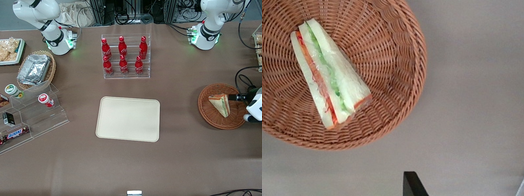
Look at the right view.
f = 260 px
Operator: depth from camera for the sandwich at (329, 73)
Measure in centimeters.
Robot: 31.3 centimeters
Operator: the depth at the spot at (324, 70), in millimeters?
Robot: 315 millimeters
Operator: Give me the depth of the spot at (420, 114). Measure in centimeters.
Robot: 48.2 centimeters
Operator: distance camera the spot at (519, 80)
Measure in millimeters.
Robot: 466 millimeters
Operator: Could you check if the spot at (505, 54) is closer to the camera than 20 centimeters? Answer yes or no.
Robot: no
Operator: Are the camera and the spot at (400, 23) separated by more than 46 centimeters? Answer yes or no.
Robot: no
